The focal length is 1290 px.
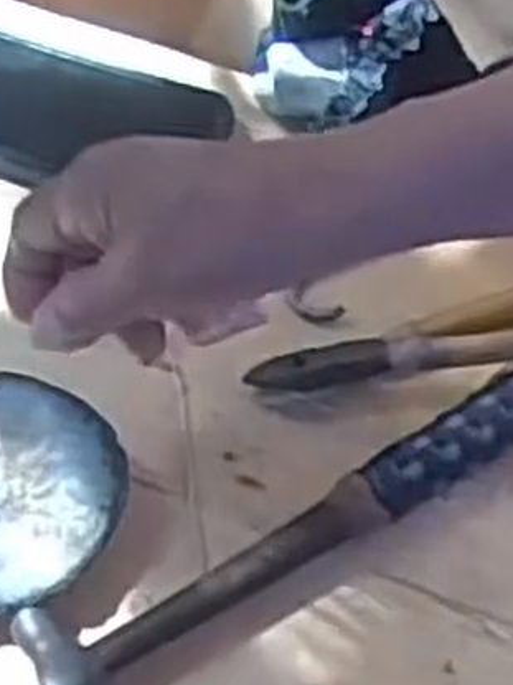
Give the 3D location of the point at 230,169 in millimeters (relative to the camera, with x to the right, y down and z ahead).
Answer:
(-8, -55, 406)

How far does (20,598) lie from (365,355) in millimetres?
167

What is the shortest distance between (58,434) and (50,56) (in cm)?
20.6

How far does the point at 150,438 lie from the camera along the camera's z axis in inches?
20.32

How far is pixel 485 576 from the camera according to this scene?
1.628 ft

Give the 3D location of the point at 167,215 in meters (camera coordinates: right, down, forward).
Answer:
(-0.028, -0.040, 0.406)

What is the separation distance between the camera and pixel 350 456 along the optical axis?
1.711 feet

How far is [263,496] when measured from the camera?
509 millimetres

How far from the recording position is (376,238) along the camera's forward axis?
40.3cm

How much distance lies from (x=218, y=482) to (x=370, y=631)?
8.0cm

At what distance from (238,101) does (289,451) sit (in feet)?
0.629

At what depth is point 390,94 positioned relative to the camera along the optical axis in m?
0.575

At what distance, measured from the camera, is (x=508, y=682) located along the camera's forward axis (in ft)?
1.562

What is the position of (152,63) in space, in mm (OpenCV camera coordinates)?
(-50, -135, 617)

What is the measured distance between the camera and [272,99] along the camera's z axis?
0.608 meters

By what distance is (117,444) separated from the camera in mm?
489
